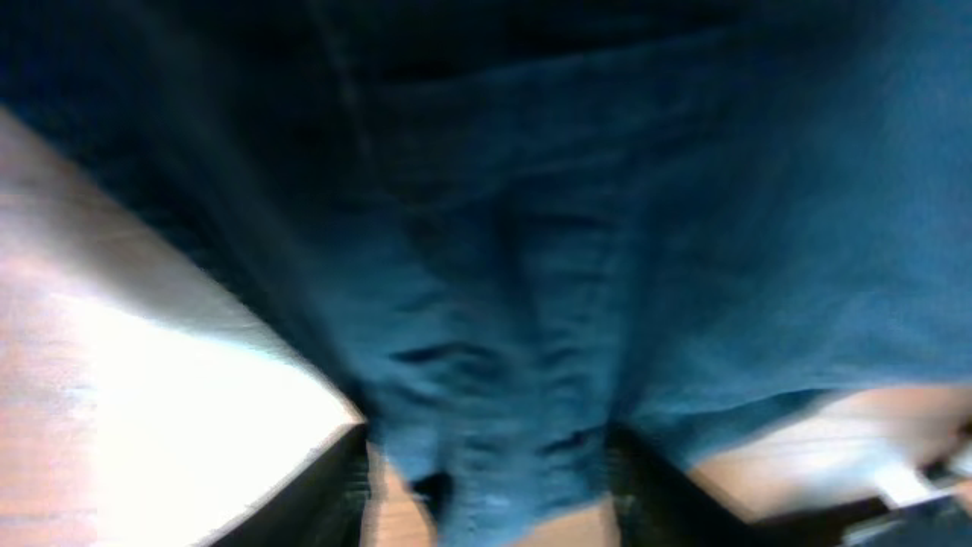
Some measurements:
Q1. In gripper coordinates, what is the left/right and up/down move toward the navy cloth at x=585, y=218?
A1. right: 1.7 centimeters, then up: 4.5 centimeters

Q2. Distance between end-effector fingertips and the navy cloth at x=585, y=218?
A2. 4.8 centimeters

